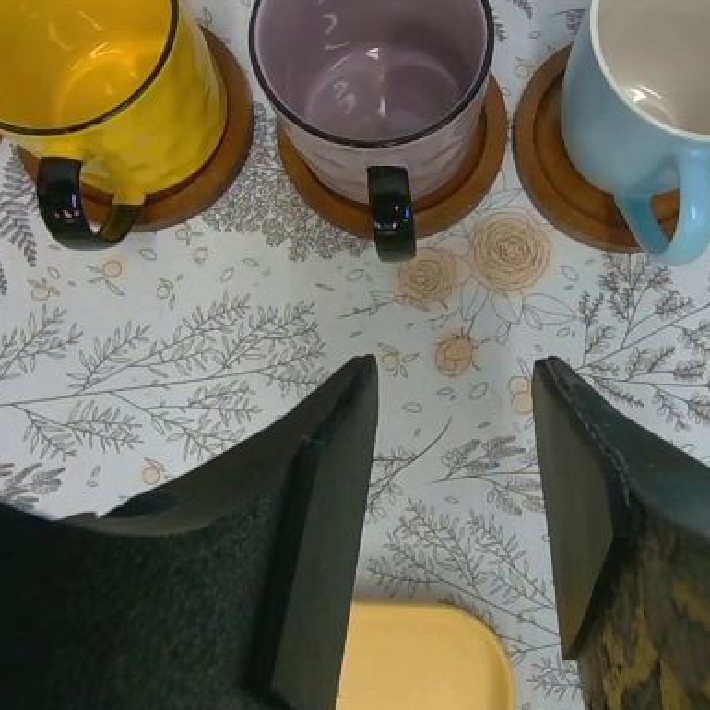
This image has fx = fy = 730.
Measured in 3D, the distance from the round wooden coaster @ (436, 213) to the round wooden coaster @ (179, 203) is 12 cm.
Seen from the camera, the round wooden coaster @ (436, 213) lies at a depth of 34 cm.
